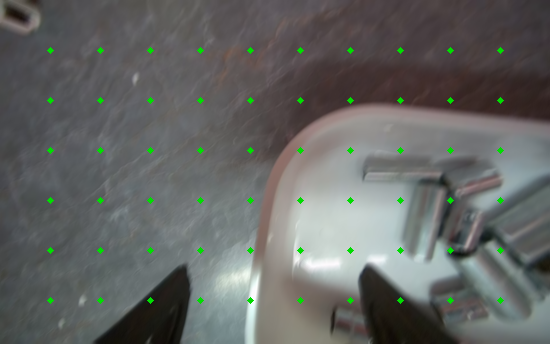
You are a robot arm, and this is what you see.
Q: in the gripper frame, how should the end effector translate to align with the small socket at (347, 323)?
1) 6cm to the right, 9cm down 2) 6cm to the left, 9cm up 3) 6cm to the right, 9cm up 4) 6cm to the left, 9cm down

1

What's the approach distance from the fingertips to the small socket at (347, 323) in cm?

3cm

